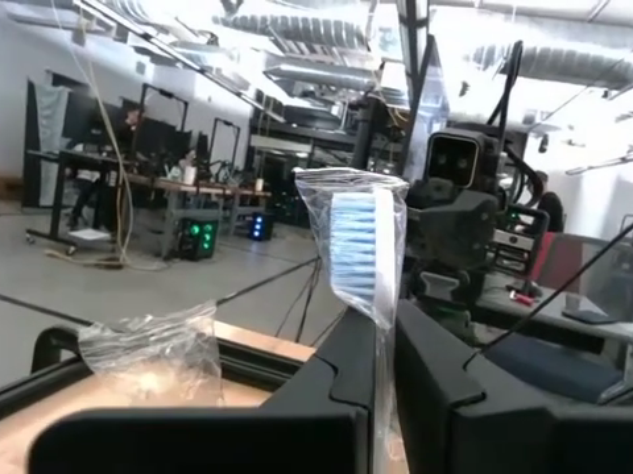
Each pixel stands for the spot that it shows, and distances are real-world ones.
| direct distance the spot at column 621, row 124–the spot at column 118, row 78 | 18.4 feet |
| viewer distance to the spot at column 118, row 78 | 16.6 feet |
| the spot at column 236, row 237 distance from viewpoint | 18.6 feet |
